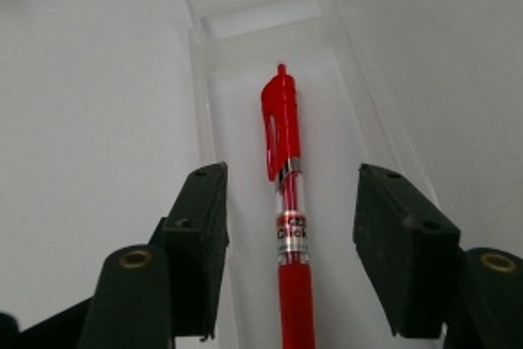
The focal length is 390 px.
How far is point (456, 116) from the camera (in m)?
0.168
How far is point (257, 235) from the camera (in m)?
0.157
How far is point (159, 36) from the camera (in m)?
0.219
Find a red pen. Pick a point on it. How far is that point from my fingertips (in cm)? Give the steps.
Where the fingertips would meet: at (284, 188), depth: about 11.2 cm
Red pen: at (278, 91), depth: about 17.3 cm
Ahead = object depth - fingertip depth = 17.3 - 11.2 = 6.1 cm
Right of the fingertips: about 0.2 cm
Down from the fingertips: about -3.9 cm
Straight-line distance = sqrt(ahead^2 + right^2 + down^2) = sqrt(6.1^2 + 0.2^2 + (-3.9)^2) = 7.2 cm
